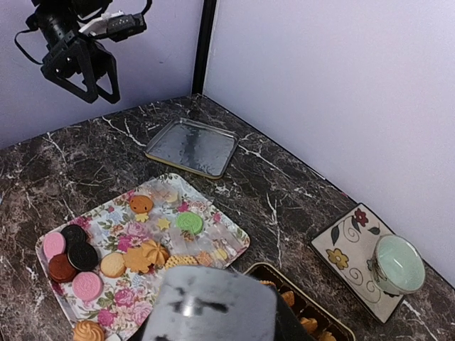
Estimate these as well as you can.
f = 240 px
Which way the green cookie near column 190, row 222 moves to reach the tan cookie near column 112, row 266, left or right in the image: left.
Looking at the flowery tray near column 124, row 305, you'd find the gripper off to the right in this shot.
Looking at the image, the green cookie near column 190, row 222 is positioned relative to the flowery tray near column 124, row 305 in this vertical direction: up.
